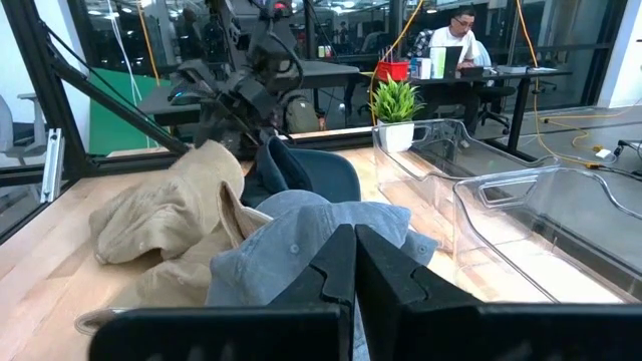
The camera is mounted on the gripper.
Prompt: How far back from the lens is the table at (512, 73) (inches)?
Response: 109.2

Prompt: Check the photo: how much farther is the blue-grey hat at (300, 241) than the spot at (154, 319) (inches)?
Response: 9.0

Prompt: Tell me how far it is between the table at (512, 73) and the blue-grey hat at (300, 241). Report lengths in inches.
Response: 123.8

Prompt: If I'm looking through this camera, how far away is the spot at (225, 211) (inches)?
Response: 13.7

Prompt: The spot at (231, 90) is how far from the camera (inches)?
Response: 20.1

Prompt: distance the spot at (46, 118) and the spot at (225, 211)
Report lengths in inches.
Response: 21.3

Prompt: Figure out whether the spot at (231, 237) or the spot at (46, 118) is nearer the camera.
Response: spot at (231, 237)

